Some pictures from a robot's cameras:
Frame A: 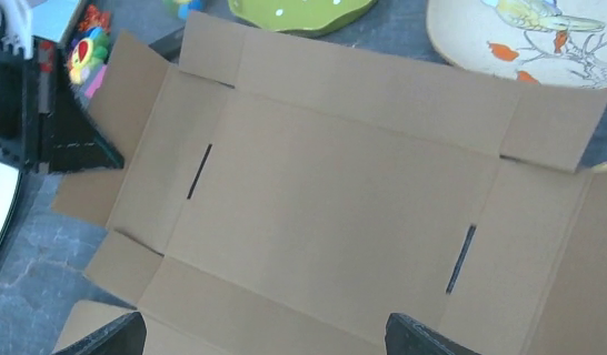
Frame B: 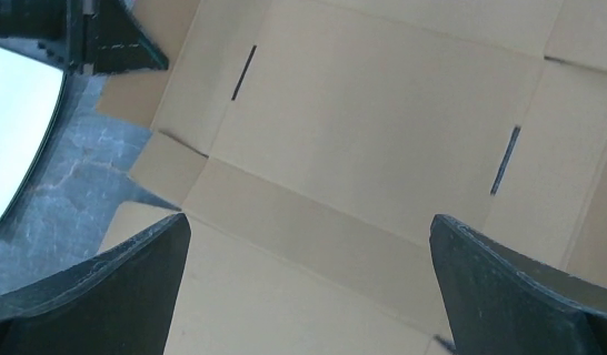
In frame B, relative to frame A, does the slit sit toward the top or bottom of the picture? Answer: Top
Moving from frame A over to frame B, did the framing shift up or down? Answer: Down
